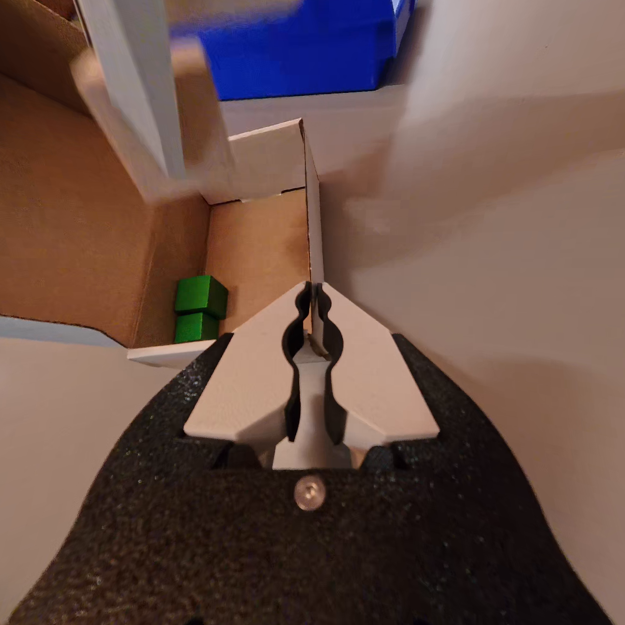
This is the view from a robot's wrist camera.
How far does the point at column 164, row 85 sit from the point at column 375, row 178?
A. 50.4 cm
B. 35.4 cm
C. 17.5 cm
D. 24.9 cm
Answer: C.
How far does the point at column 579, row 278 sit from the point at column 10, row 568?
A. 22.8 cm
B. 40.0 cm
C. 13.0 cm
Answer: B.
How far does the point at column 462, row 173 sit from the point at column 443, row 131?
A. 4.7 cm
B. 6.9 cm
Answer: A.
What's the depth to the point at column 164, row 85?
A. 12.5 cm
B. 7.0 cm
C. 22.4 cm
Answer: B.
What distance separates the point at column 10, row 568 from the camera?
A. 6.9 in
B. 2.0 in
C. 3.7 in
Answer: A.
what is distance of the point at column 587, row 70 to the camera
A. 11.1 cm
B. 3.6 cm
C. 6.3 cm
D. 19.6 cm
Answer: D.
